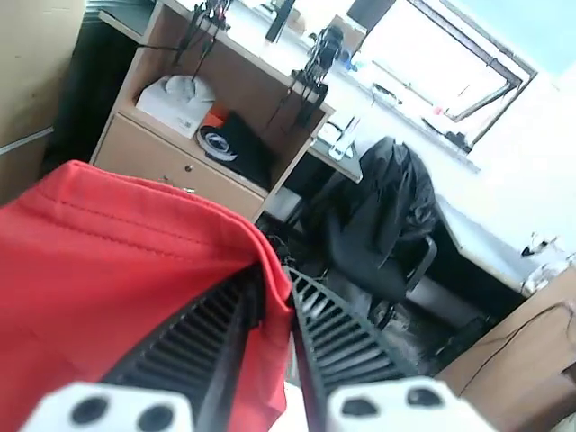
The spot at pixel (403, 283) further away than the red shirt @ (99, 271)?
yep
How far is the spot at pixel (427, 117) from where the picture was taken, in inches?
89.1
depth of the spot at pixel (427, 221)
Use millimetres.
1866
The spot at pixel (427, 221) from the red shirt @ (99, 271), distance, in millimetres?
1851
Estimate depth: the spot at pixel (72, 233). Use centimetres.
13.9
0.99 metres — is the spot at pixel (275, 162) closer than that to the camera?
nope
